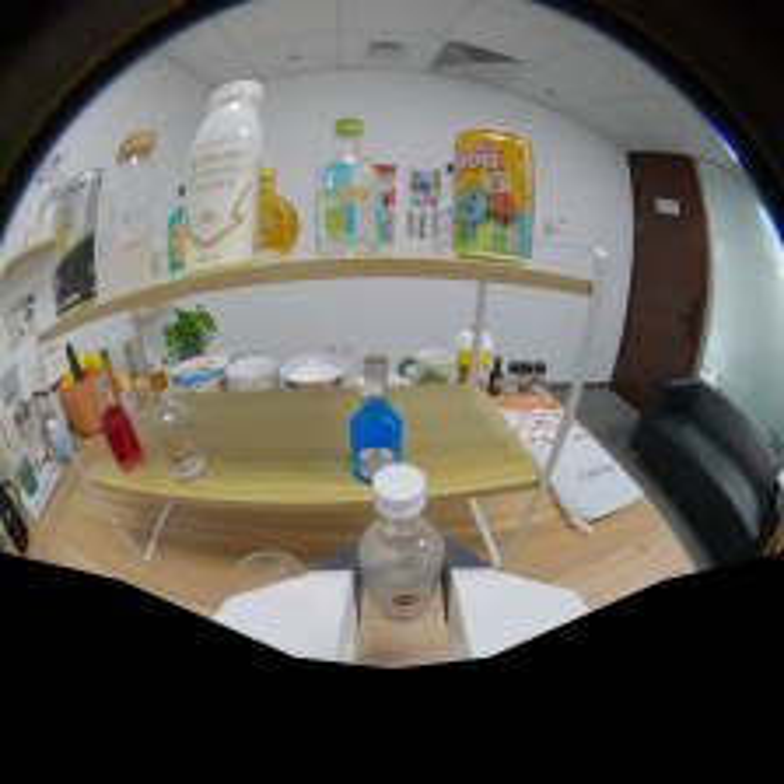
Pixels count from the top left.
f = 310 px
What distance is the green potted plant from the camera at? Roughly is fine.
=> 118 centimetres
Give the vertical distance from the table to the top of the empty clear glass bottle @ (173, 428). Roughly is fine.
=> 25 centimetres
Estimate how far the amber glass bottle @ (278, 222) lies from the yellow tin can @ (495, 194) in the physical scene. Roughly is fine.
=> 19 centimetres
